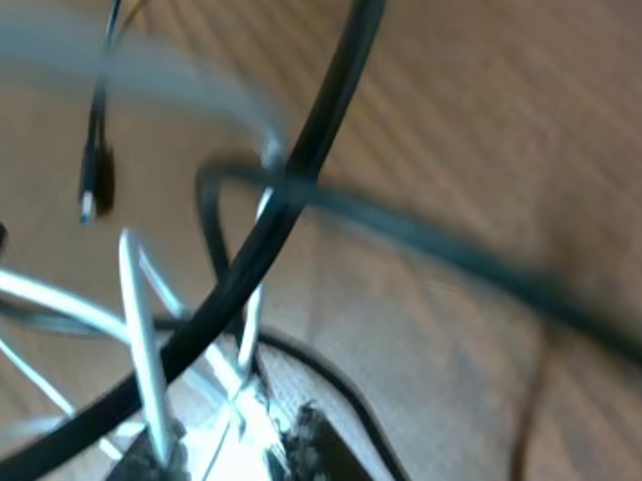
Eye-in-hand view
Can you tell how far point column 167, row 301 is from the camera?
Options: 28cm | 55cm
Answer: 28cm
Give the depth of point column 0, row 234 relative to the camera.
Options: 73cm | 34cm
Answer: 34cm
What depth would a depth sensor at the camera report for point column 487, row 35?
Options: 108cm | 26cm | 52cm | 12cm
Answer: 26cm
